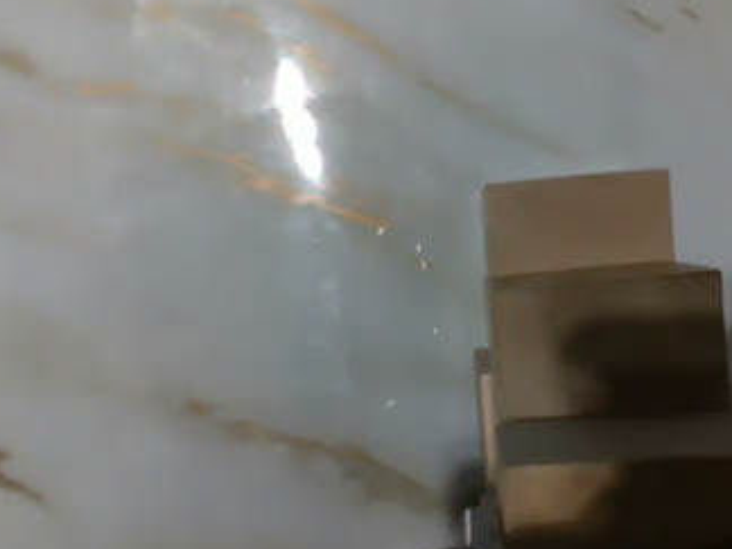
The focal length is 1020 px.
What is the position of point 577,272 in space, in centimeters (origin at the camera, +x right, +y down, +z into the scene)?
(6.0, -0.1, 28.8)

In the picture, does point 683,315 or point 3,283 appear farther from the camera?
point 3,283

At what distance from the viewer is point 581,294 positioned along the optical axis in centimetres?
24.0

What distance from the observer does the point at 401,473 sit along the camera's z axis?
37.6 centimetres

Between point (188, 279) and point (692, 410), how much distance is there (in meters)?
0.20

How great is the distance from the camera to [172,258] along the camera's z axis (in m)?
0.38

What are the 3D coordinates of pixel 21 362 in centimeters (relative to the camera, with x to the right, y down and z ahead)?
(-12.2, 3.2, 38.1)

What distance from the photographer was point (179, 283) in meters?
0.38

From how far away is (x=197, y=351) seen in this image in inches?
14.87

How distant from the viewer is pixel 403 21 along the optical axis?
0.37 meters

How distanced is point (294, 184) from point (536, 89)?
94 millimetres

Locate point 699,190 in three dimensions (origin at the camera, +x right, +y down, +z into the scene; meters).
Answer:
(0.122, -0.031, 0.366)

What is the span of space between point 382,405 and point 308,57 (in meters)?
0.13

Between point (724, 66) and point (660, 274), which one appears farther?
point (724, 66)

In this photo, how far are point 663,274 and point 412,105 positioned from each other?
152 mm

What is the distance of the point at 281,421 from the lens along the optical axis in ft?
1.24

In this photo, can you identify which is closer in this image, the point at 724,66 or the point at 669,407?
the point at 669,407

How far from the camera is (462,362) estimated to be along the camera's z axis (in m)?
0.37

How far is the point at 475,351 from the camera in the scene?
371mm

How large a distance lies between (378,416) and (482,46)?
140mm

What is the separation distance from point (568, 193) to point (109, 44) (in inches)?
6.90
